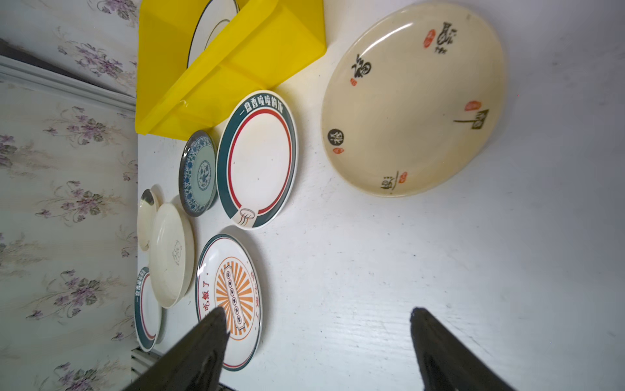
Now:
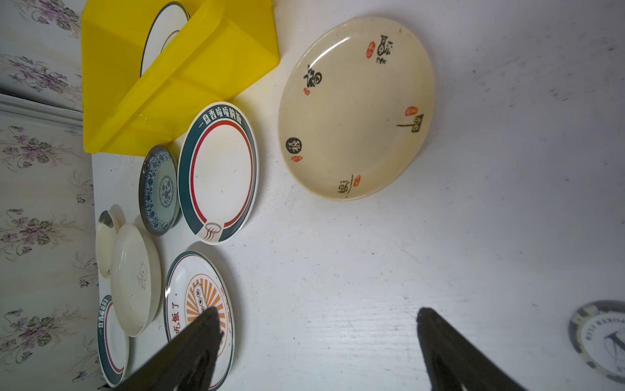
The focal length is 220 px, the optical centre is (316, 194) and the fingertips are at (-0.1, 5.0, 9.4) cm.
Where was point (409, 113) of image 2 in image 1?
[470, 108]
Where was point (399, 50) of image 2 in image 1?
[464, 38]
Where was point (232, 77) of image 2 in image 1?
[277, 65]
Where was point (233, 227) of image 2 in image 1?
[267, 214]
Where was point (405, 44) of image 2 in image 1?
[472, 32]
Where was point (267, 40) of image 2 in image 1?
[316, 28]
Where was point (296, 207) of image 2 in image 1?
[333, 200]
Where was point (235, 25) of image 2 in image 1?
[288, 11]
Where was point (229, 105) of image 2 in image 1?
[271, 93]
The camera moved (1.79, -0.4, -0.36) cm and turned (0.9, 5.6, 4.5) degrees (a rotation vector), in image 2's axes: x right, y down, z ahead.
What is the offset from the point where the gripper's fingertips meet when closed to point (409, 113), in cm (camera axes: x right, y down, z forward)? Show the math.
Match in image 1: (470, 108)
Lens distortion: small
Without the rotation = (470, 108) rotated by (-0.9, -5.6, -4.5) degrees = (433, 107)
Parallax in x = 433 − 409 = 24 px
Pixels from centre = 433 − 316 = 117 px
Depth = (focal length × move right − pixels from centre × move ahead) / parallax = (220 × 1.79 − 117 × (-0.36)) / 24 = (393.8 − (-42.12)) / 24 = 435.92 / 24 = 18.2 cm
Right of the camera ≈ 7.7 cm
Down from the camera ≈ -6.2 cm
From the fingertips = (right, down, depth) − fingertips = (7.7, -6.2, 18.2) − (-0.1, 5.0, 9.4) = (7.8, -11.2, 8.8) cm
Would the fingertips close on that exact spot? no
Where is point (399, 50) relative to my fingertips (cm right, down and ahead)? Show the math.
Match in image 1: (464, 38)
Lens distortion: small
Without the rotation = (464, 38) rotated by (-0.9, -5.6, -4.5) degrees = (422, 42)
Parallax in x = 422 − 399 = 23 px
Pixels from centre = 422 − 316 = 106 px
Depth = (focal length × move right − pixels from centre × move ahead) / parallax = (220 × 1.79 − 106 × (-0.36)) / 23 = (393.8 − (-38.16)) / 23 = 431.96 / 23 = 18.8 cm
Right of the camera ≈ 7.1 cm
Down from the camera ≈ -11.6 cm
From the fingertips = (right, down, depth) − fingertips = (7.1, -11.6, 18.8) − (-0.1, 5.0, 9.4) = (7.2, -16.6, 9.4) cm
Would the fingertips close on that exact spot? no
